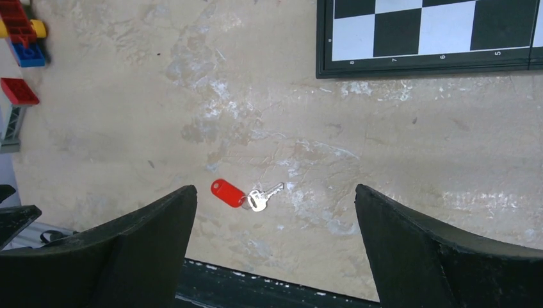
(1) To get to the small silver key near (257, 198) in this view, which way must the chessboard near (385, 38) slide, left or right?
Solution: left
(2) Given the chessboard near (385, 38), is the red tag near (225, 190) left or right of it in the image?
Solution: left
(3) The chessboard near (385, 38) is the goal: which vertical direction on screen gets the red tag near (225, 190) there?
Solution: up
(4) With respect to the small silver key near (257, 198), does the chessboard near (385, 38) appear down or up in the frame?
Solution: up
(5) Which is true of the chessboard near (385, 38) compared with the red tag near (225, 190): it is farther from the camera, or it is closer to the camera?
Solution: closer
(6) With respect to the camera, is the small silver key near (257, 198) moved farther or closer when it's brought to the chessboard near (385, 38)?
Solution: closer
